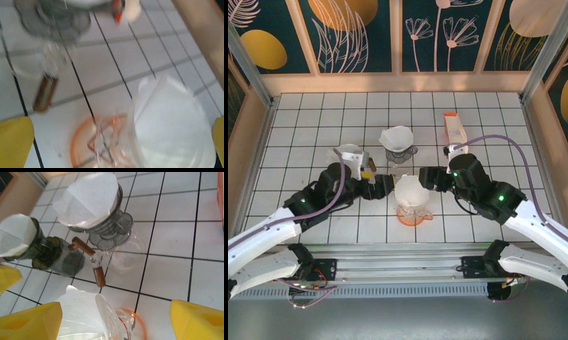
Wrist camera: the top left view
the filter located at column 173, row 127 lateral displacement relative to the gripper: right by 5.7 centimeters
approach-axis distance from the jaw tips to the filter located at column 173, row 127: 7.8 centimeters
